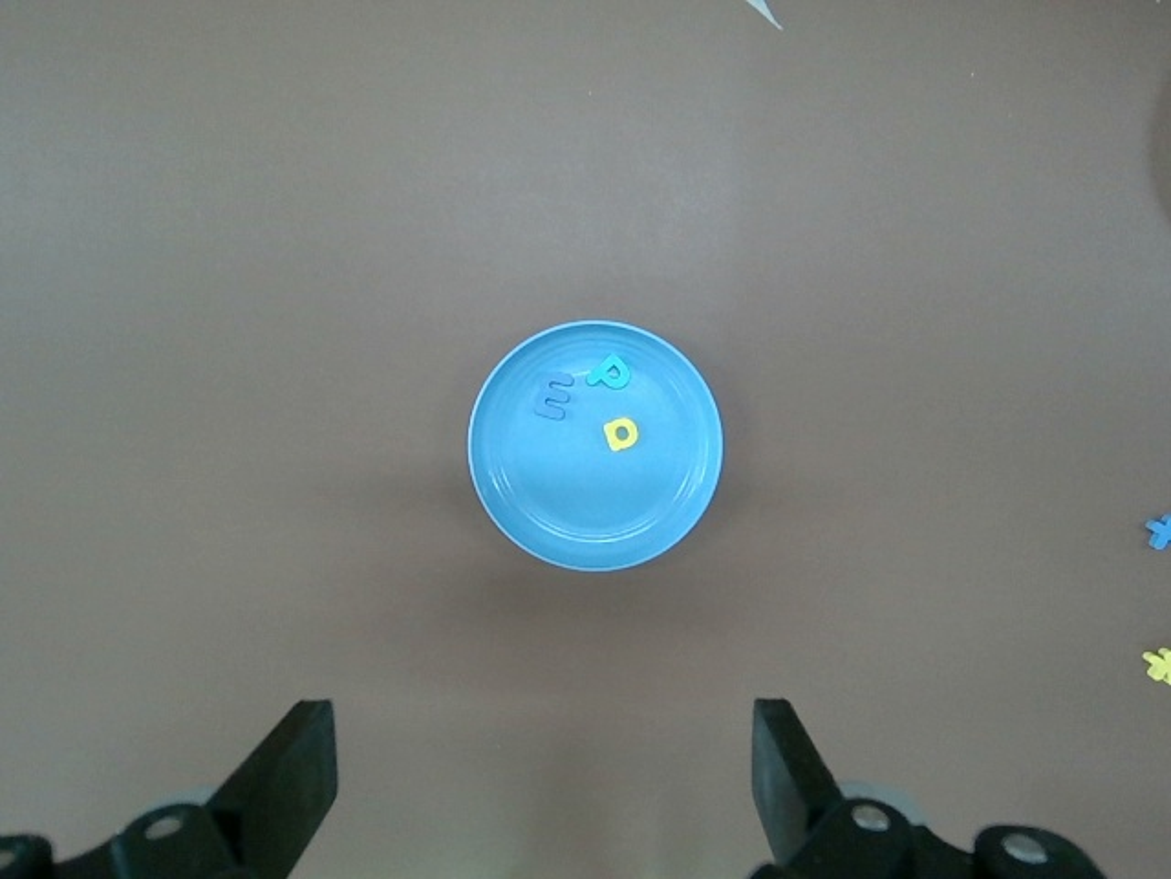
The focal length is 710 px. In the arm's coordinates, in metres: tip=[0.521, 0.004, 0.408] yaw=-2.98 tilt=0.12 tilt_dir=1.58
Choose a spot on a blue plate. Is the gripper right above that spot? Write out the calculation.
Blue plate: at (595, 438)
Where the gripper would land: (587, 421)
Offset right in the picture ~ 0.006 m
Offset up in the picture ~ -0.014 m
Picture right, in the arm's axes = (cos(yaw), sin(yaw)) = (cos(-2.98), sin(-2.98)) = (-0.987, -0.161)
Picture up, in the arm's axes = (-sin(yaw), cos(yaw)) = (0.161, -0.987)
Move = offset right * picture right + offset up * picture up = 0.006 * (-0.987, -0.161) + (-0.014) * (0.161, -0.987) = (-0.008, 0.013) m
New position = tip + move = (0.521, 0.004) + (-0.008, 0.013) = (0.513, 0.017) m
Distance to move = sqrt((-0.008)**2 + 0.013**2) = 0.015 m
Lined up (within 0.02 m)? 0.015 < 0.02, so yes
